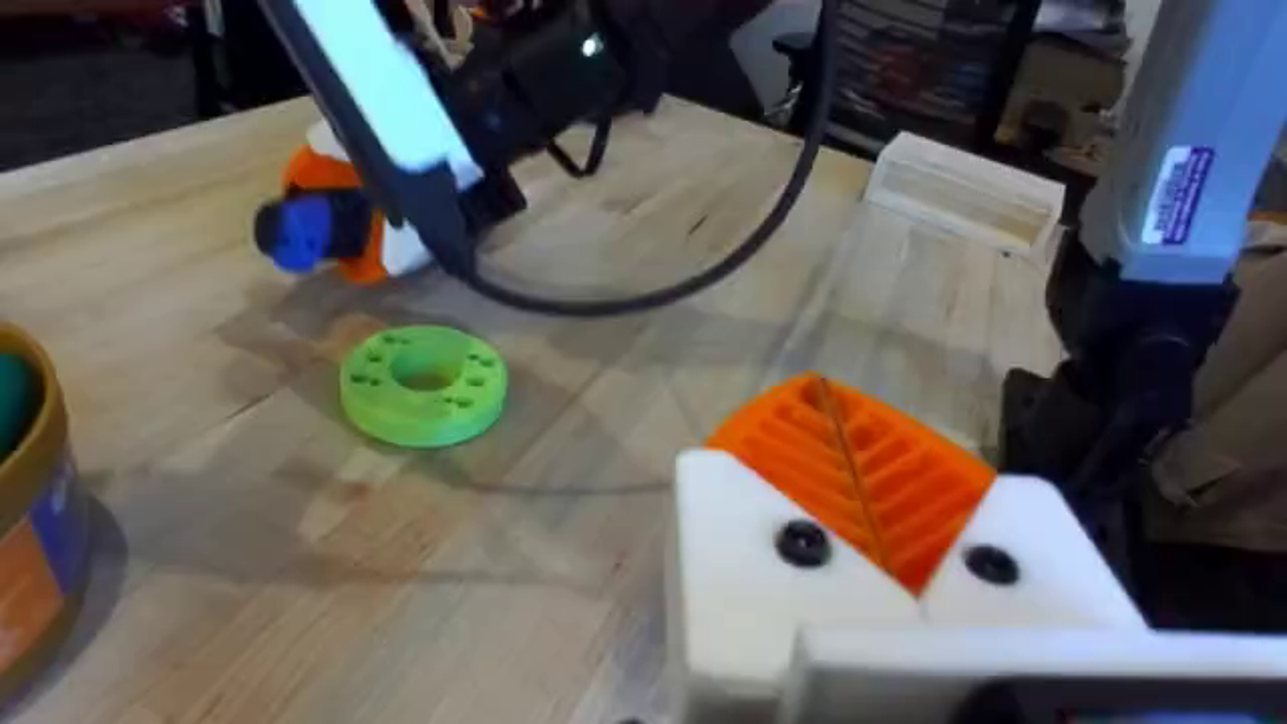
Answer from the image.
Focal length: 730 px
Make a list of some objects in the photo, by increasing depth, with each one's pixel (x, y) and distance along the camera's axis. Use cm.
- orange and brown container: [43, 507]; 24.0 cm
- green round disc: [423, 387]; 42.2 cm

